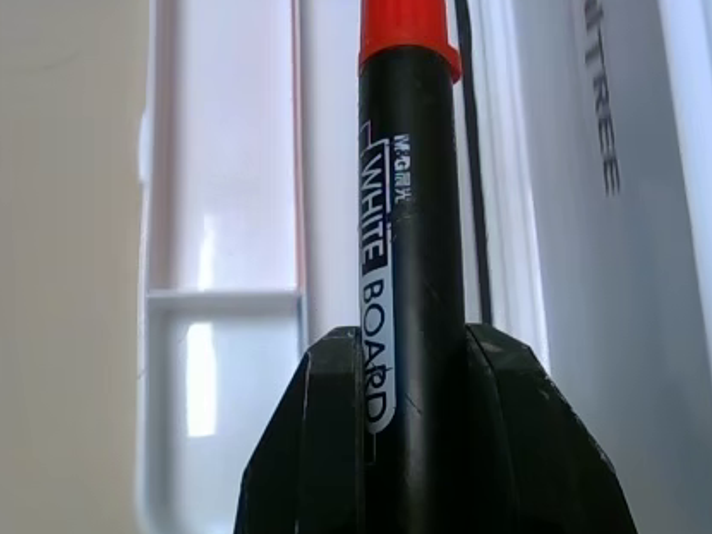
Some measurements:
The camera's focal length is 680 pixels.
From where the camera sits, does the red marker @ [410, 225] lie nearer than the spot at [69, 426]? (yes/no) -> yes
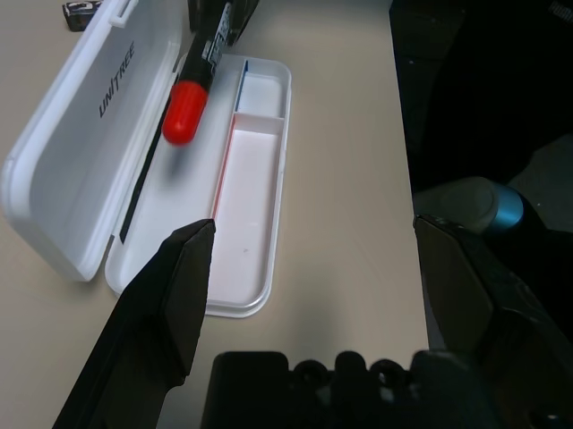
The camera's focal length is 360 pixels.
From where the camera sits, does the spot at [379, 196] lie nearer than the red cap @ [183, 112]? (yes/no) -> no
